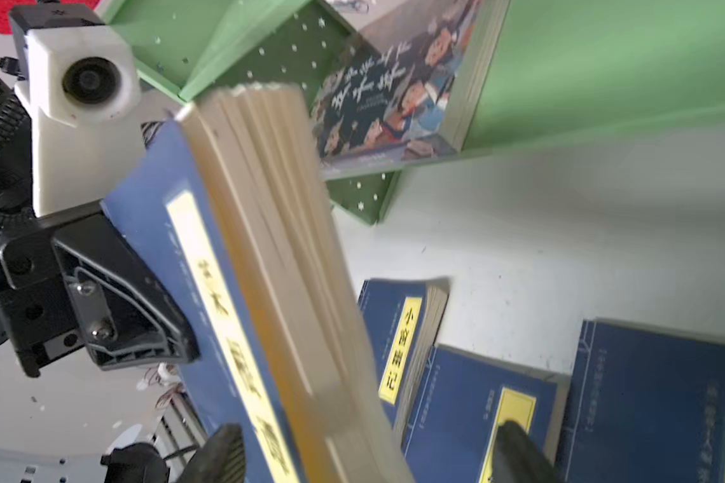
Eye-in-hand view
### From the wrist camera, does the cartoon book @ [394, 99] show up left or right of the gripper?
right

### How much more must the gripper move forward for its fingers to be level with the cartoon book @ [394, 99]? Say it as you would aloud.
twenty-nine centimetres

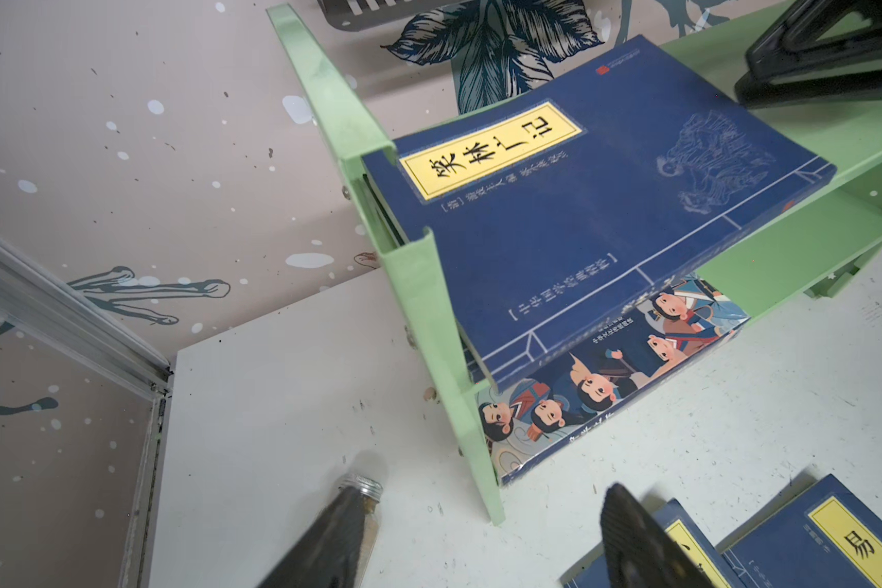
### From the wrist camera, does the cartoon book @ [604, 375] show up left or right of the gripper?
right

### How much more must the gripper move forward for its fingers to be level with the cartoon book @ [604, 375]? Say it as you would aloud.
fifteen centimetres

